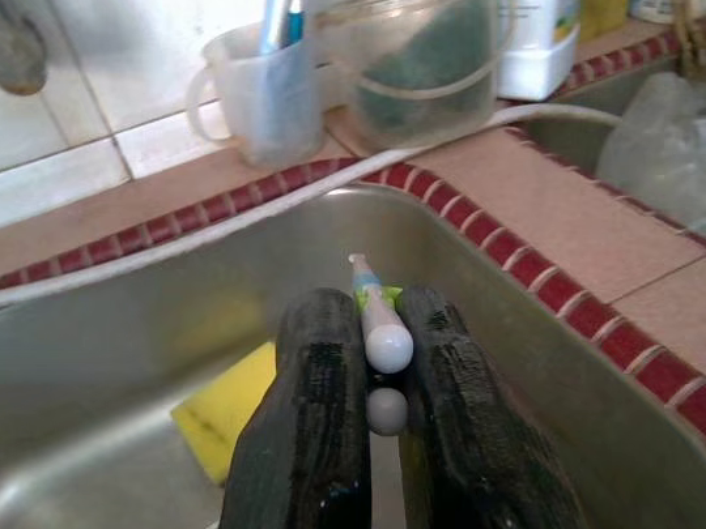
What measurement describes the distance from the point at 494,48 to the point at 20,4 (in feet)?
0.946

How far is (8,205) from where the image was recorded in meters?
0.353

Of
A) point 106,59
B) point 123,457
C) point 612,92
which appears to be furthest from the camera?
point 612,92

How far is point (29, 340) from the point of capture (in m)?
0.316

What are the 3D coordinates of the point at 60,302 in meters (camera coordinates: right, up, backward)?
(-0.179, -0.023, -0.312)

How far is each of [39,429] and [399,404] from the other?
36.4 centimetres

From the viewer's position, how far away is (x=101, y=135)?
0.360 meters

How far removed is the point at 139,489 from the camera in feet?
1.195

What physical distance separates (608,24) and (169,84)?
37.4 cm

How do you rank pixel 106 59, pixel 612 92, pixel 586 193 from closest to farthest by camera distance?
pixel 586 193 < pixel 106 59 < pixel 612 92

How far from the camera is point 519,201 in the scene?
0.306 m

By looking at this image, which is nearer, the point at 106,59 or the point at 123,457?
the point at 106,59

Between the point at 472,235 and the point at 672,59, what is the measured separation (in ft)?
0.987

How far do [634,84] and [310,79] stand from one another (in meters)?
0.272

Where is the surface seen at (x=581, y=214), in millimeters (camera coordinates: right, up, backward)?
(124, 27, -290)

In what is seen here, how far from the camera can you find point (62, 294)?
309mm

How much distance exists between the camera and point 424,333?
0.268 feet

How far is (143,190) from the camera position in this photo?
0.373 metres

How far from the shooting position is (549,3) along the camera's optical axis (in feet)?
1.146

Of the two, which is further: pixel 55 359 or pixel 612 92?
pixel 612 92

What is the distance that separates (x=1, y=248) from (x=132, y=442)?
0.537 feet

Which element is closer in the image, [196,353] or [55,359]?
[55,359]

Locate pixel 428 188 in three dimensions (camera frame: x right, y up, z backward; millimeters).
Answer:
(47, 47, -333)
